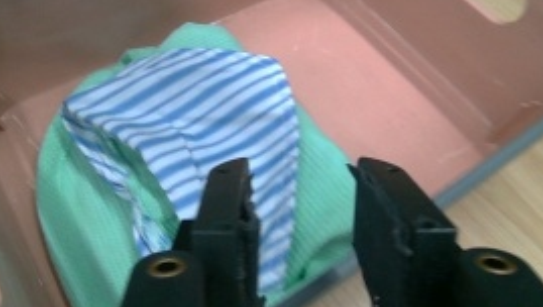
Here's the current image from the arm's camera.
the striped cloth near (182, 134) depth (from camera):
21 cm.
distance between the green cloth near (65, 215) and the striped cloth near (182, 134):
7 cm.
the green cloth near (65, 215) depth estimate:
21 cm.
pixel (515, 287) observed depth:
6 cm.
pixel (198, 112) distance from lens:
22 cm.
